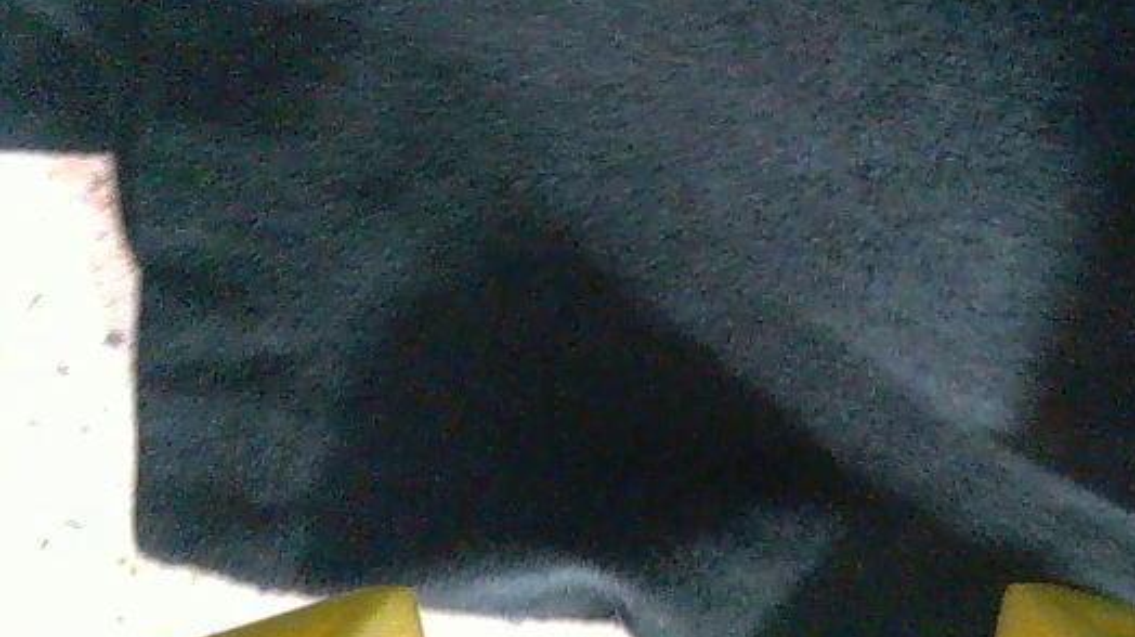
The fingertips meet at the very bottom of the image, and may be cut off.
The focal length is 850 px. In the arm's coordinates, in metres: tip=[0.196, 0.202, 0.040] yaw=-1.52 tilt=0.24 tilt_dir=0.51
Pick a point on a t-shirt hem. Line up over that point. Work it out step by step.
T-shirt hem: pixel (520, 588)
Where the gripper would land: (725, 531)
Error right in the image ≈ -0.031 m
Error up in the image ≈ -0.012 m
Image right, in the arm's axes = (cos(yaw), sin(yaw)) = (cos(-1.52), sin(-1.52)) = (0.051, -0.999)
Image up, in the arm's axes = (-sin(yaw), cos(yaw)) = (0.999, 0.051)
Move = error right × image right + error up × image up = -0.031 × (0.051, -0.999) + (-0.012) × (0.999, 0.051) = (-0.014, 0.030) m
New position = tip + move = (0.196, 0.202) + (-0.014, 0.030) = (0.182, 0.232) m
Length of the move = √((-0.014)² + 0.030²) = 0.033 m
Already lined up (within 0.02 m)? 0.033 ≥ 0.02, so no
